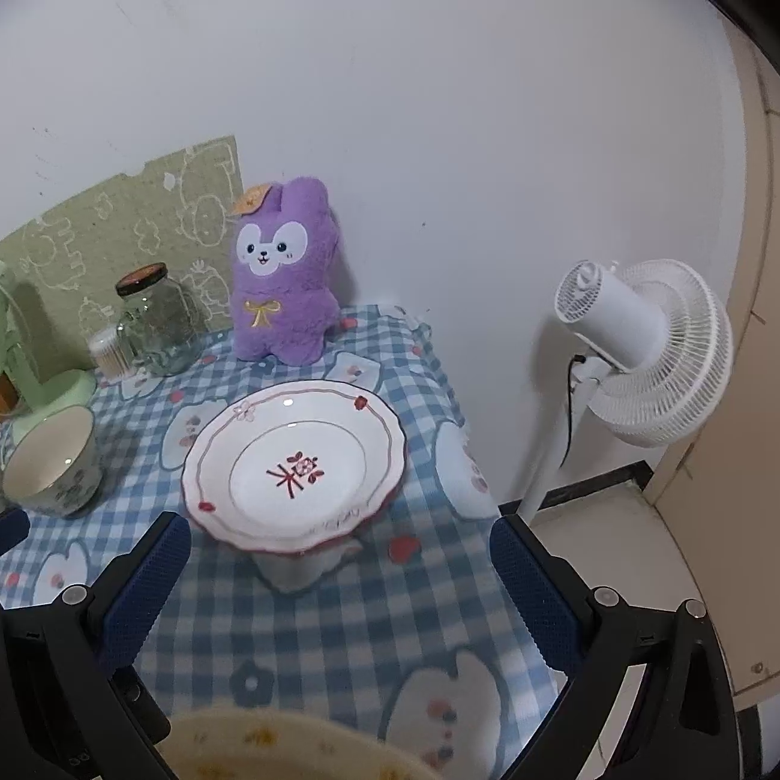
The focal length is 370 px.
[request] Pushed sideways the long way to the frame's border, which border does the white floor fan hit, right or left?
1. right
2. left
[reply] 2
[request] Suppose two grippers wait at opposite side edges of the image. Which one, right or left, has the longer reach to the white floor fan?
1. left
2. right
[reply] 1
